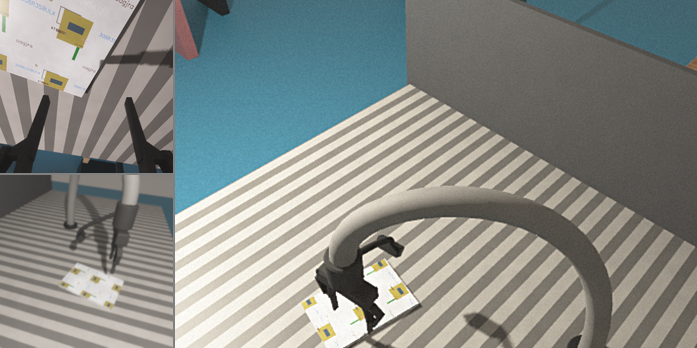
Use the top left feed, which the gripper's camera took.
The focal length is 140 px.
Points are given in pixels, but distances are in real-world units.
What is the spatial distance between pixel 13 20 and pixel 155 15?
0.165 meters

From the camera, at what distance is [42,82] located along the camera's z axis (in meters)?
0.225

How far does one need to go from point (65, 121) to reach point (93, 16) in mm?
232

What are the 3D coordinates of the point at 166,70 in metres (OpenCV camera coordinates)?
(0.118, -0.023, 0.204)

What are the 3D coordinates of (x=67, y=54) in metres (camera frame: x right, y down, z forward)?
(-0.026, -0.043, 0.187)

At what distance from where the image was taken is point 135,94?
0.241 m

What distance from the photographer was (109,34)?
6.47 inches

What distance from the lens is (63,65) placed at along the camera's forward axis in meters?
0.199

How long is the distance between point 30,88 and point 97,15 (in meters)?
0.172

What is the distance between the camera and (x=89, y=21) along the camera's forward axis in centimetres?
15.6

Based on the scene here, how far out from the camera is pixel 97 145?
0.377 meters

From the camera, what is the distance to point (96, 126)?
1.045 feet

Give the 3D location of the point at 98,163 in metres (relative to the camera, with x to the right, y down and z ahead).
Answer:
(0.195, 1.220, 2.225)

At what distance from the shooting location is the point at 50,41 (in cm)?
17.6

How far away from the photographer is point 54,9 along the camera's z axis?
0.495 feet
